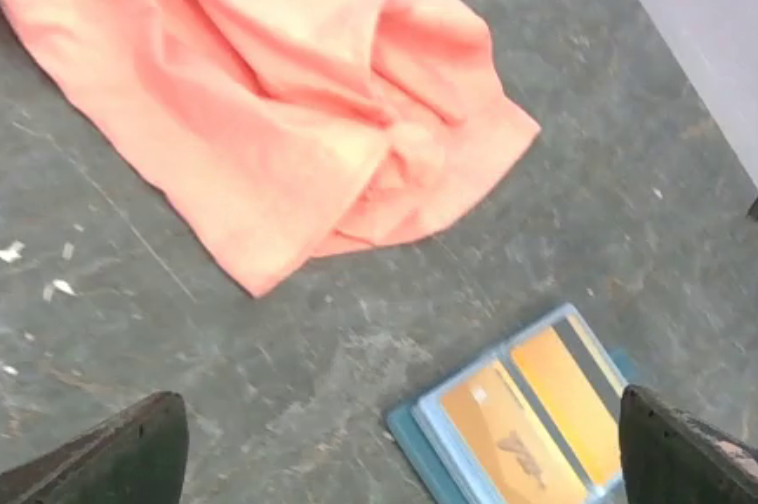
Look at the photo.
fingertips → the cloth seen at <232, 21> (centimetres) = 28.0
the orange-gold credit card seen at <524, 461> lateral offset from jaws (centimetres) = right 5.9
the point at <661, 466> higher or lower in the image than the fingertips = lower
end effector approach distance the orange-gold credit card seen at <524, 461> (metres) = 0.101
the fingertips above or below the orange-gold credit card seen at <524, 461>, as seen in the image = above
